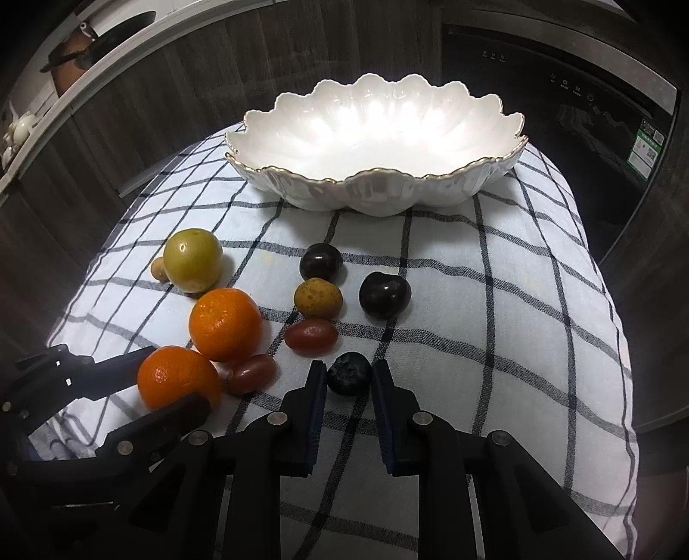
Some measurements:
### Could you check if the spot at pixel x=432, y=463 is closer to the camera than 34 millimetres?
no

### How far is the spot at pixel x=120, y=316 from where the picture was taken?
182 millimetres

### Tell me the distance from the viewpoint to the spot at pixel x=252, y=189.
254 millimetres

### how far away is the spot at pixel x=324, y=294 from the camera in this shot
146 millimetres

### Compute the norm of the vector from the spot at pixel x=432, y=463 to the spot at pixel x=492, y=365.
89 millimetres

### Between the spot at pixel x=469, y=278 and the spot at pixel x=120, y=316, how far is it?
297 millimetres

